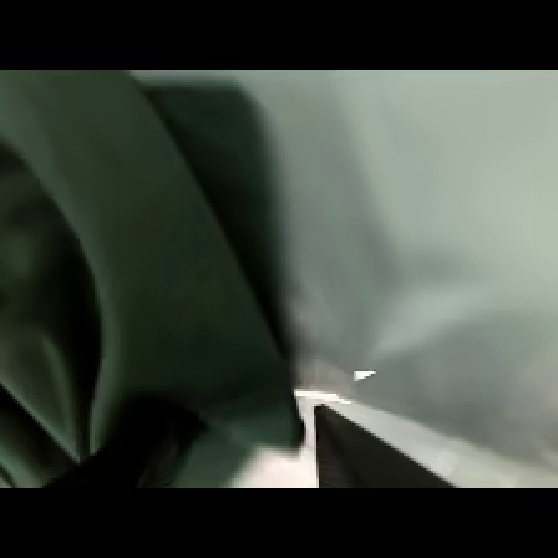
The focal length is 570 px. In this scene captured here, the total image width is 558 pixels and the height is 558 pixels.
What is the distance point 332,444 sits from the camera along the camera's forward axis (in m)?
0.170

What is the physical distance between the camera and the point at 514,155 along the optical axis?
114 mm

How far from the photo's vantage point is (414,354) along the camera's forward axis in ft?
0.502

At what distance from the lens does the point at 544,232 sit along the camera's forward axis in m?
0.117

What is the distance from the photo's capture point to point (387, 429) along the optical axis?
0.172 m

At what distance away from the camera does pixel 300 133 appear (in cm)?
14.6

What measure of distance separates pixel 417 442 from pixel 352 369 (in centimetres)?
2.8

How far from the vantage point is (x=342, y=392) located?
0.178 m

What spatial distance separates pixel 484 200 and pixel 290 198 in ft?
0.173

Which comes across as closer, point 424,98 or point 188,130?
point 424,98

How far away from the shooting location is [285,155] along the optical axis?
15.2 centimetres

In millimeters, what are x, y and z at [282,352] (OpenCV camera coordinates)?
(13, 14, 188)

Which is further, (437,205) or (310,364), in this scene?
(310,364)

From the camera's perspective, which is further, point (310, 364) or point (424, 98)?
point (310, 364)

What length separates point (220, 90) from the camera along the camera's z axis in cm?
15.6

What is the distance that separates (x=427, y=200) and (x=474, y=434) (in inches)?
2.54

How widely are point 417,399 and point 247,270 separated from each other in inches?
2.52

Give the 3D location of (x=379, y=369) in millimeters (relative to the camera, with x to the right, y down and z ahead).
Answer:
(39, 17, 164)

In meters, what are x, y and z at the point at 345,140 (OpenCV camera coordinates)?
(0.025, -0.041, 0.138)

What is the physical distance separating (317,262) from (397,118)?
4.7cm
